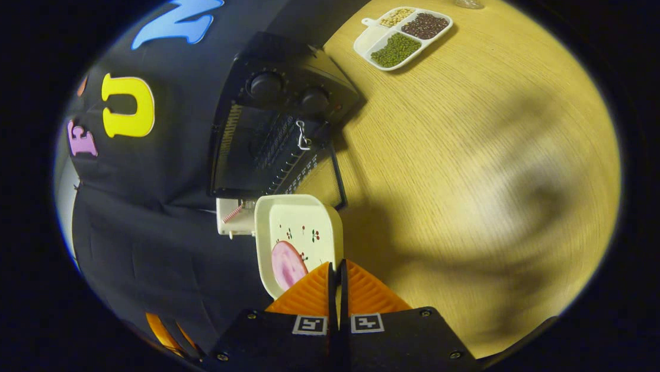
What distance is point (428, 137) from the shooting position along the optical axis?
6.61 inches

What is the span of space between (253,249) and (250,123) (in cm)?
89.0

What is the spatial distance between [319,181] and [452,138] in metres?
0.198

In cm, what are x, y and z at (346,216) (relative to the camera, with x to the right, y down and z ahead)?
(2.4, 4.8, 26.2)

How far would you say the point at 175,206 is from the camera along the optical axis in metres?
0.712

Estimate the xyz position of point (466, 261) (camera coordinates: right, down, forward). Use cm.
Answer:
(12.1, 7.7, 12.4)

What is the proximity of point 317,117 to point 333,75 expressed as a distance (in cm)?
7.3

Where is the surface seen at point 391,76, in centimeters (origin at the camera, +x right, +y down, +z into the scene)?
(8.1, -16.5, 20.2)

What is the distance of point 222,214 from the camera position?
46.5 cm

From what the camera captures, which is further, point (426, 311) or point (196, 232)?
point (196, 232)

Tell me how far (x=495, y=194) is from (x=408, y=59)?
0.191m

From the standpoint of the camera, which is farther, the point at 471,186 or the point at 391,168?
the point at 391,168

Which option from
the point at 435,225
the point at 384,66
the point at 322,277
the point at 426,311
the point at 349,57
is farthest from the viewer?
the point at 349,57

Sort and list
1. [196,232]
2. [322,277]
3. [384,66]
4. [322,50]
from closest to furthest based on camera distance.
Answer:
[322,277]
[384,66]
[322,50]
[196,232]

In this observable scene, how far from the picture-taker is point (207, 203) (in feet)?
2.514

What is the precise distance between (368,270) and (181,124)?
0.752 m

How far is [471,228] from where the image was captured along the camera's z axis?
126mm

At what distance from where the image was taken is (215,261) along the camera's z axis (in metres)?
1.016

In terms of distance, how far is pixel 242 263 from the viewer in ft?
3.453

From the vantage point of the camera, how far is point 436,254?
15.0cm

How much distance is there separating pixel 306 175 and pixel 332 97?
0.150 m

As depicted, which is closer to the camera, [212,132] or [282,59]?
[282,59]

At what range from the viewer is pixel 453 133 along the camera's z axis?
0.145 meters
